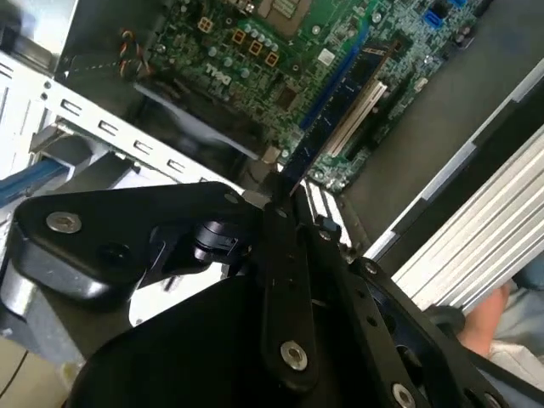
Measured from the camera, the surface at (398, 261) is 0.244 m away.
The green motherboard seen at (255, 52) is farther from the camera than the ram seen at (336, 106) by 0.173 m.
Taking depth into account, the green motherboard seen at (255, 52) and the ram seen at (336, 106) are 0.206 m apart.
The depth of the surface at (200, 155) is 0.221 m.
